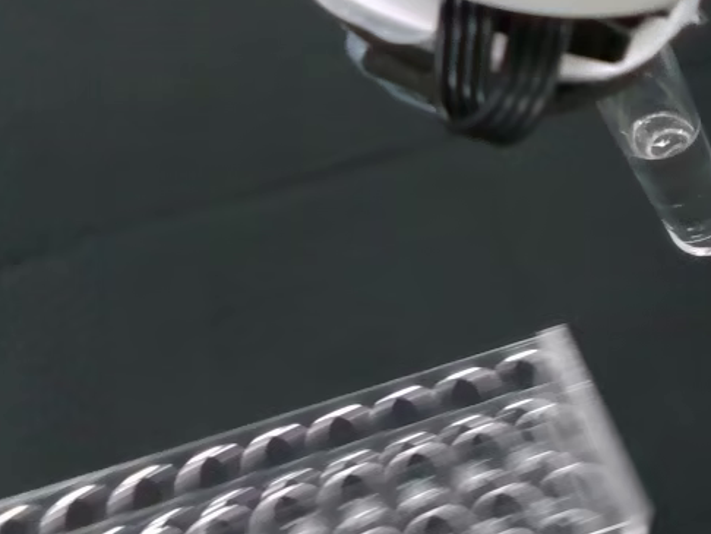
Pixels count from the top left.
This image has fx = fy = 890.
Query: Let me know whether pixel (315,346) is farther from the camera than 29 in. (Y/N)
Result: N
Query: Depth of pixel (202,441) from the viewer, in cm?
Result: About 41.2 cm
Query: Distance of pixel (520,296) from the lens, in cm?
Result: About 44.7 cm
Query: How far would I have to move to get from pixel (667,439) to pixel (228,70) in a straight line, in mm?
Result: About 371 mm
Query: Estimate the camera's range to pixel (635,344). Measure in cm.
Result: About 42.0 cm
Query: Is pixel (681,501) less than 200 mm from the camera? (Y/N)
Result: N
